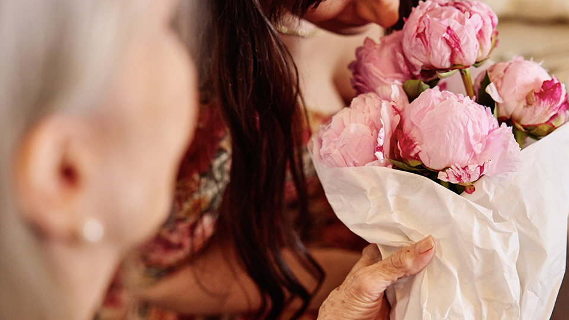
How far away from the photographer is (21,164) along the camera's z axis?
35cm

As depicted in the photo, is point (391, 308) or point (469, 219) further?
point (391, 308)

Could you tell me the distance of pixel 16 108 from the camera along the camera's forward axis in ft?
1.10

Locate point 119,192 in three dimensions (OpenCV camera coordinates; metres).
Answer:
(-0.14, 0.03, 0.45)

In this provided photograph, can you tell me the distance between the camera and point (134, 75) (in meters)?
0.42

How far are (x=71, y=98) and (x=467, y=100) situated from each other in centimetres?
33

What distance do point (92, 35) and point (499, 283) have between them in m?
0.41

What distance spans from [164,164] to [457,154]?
28 centimetres

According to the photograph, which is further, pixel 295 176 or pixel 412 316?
pixel 295 176

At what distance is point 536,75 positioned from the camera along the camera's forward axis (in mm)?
511

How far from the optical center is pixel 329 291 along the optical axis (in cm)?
83

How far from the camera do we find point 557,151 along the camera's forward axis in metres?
0.50

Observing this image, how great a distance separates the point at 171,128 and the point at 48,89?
170 millimetres

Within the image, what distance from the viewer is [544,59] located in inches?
38.9

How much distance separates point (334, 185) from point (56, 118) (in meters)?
0.28

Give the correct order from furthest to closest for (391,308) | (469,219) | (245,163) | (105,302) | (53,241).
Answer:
(105,302) > (245,163) > (391,308) > (469,219) > (53,241)

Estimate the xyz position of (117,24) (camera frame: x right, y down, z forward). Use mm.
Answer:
(-117, -95, 370)

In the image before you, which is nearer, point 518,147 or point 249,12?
point 518,147

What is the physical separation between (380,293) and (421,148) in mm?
163

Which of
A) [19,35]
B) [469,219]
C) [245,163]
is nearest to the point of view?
[19,35]

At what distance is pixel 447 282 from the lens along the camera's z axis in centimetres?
50

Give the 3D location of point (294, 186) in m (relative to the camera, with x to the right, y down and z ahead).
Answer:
(0.02, 0.04, 0.87)

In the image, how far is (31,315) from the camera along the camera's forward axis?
1.23 ft
